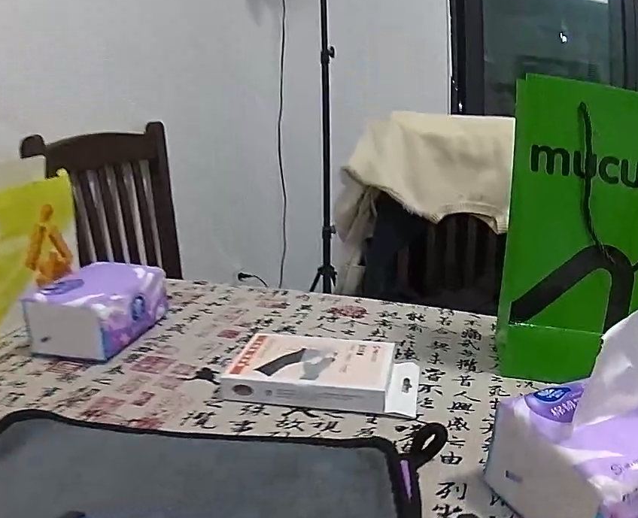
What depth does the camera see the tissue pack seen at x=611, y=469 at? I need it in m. Its depth is about 0.24m.
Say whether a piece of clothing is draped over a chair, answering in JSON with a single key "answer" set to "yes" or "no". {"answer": "yes"}
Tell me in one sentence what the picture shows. The picture shows an indoor table with a character-printed cloth, holding tissue packs, a flat box, a bag and other items, with dark wooden chairs behind it.
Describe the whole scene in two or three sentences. A table covered with a cloth printed with dark East Asian characters and reddish seal-like marks holds two purple-and-white tissue packs, a flat white box, a green paper bag and a grey item with black edging. Behind the table are dark wooden chairs, one with a cream garment draped over it. A thin black stand and a hanging cable are in front of a plain pale wall, with a dark window at the upper right.
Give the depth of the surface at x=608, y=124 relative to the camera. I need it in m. 0.42m or so.
